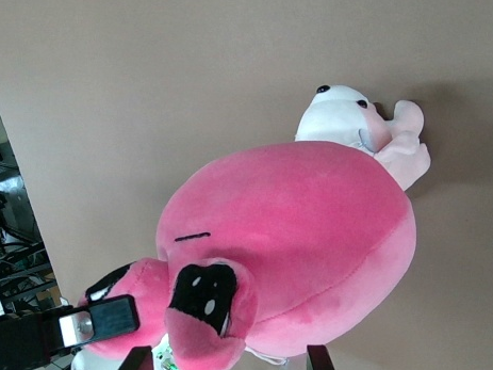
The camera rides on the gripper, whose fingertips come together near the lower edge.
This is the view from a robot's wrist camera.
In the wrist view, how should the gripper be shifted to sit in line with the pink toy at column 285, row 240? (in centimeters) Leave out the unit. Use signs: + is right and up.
+2.7, +3.8
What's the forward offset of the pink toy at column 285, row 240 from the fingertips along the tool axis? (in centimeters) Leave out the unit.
6.2
